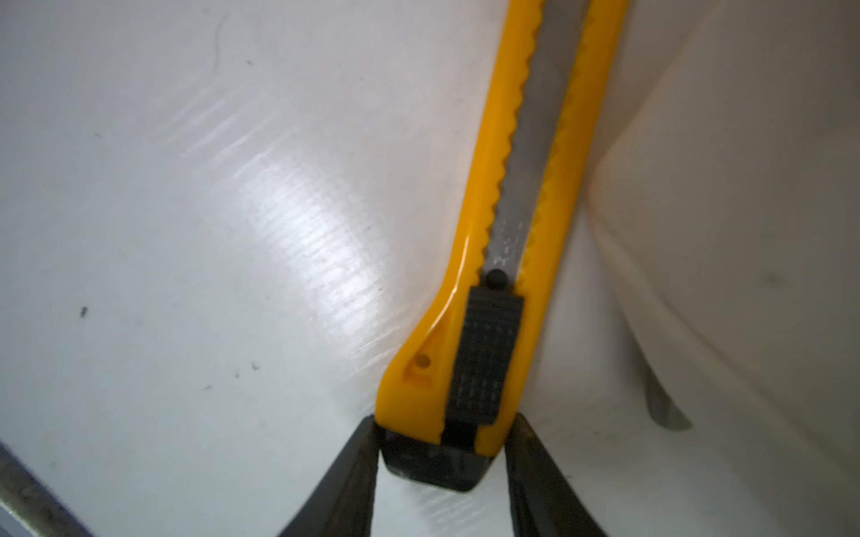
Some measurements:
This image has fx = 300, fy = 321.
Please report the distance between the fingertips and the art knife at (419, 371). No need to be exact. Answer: 3cm.
